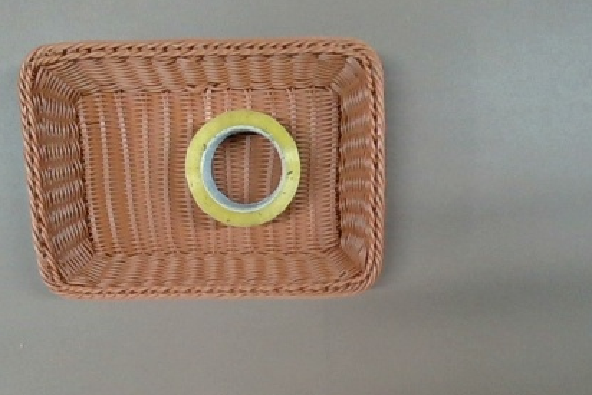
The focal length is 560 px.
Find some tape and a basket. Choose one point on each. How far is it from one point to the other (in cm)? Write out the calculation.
Tape: pixel (233, 213), depth ≈ 55.0 cm
Basket: pixel (111, 109), depth ≈ 58.1 cm
Difference across the image ≈ 17.2 cm
Depth difference = 58.1 - 55.0 = 3.1 cm
Total distance = sqrt(difference across the image^2 + depth difference^2) = sqrt(17.2^2 + 3.1^2) = 17.5 cm
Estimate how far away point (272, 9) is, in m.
0.57
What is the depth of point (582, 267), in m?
0.62
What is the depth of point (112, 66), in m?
0.54
